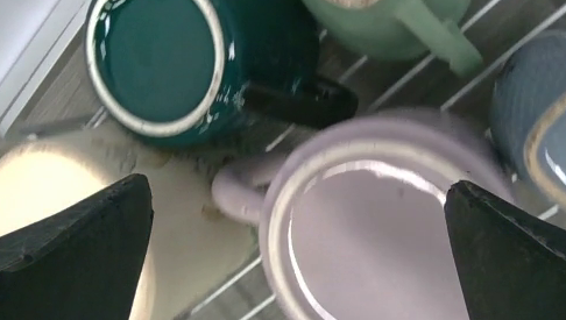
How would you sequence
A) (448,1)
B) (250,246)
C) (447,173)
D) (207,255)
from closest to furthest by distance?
(447,173) < (448,1) < (207,255) < (250,246)

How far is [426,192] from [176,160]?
113 mm

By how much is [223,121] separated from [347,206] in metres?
0.063

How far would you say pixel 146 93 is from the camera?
213mm

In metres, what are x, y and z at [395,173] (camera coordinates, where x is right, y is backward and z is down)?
(0.039, -0.175, 0.005)

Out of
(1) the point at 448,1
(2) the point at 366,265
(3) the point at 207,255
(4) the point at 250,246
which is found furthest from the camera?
(4) the point at 250,246

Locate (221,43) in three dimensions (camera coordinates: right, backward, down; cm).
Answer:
(-2.3, -19.5, -4.5)

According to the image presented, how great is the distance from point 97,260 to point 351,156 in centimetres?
9.5

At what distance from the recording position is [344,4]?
0.195 meters

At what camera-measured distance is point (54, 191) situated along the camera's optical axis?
0.695ft

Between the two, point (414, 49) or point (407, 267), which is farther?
point (414, 49)

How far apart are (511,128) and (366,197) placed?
56 mm

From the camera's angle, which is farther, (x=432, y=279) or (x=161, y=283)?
(x=161, y=283)

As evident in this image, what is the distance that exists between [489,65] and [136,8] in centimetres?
18.6

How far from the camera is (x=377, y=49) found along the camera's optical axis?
22.6cm

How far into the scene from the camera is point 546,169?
0.498 ft

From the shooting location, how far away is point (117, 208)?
0.126 m

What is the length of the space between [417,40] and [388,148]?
0.066 metres

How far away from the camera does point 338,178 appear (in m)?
0.183

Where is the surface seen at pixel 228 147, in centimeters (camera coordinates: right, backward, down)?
(-2.7, -25.3, -0.7)

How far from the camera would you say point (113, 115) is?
222 mm

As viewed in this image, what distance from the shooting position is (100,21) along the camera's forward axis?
0.699 ft

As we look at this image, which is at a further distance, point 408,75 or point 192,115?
point 408,75
